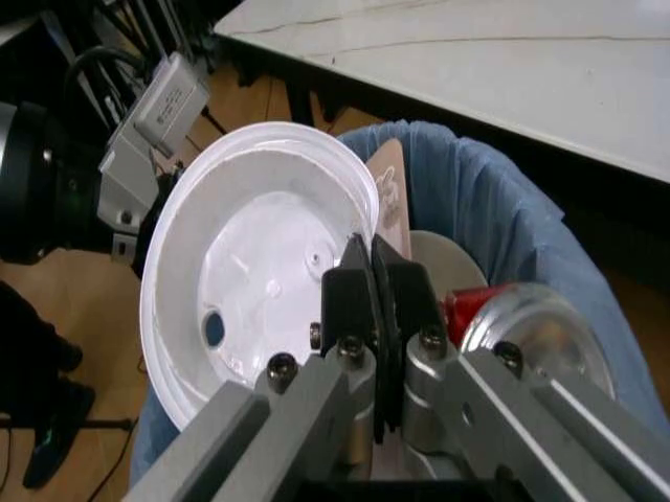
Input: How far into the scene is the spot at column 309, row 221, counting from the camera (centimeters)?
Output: 16.7 centimeters
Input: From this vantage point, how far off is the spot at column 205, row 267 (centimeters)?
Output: 16.6 centimeters
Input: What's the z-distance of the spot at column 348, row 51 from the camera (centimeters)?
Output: 38.2 centimeters
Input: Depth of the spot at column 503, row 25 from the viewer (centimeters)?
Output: 30.6 centimeters
